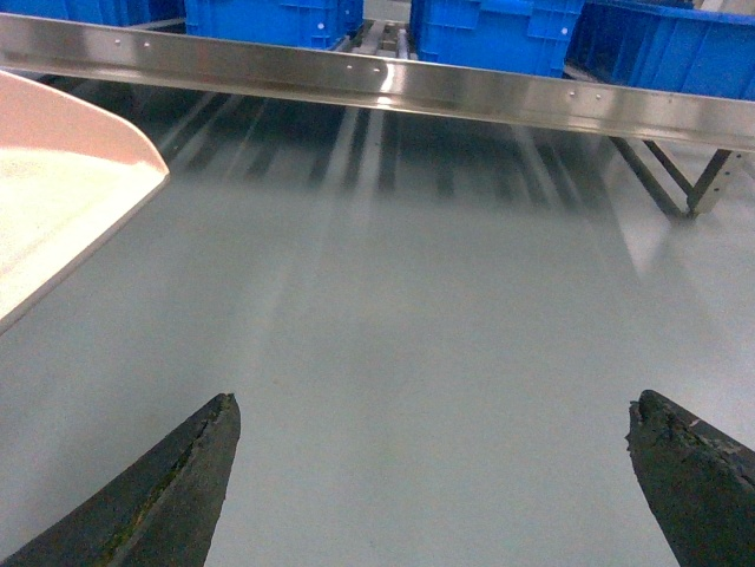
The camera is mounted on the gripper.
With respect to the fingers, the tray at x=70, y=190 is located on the left.
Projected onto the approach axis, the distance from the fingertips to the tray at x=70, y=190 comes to 19.8 centimeters.
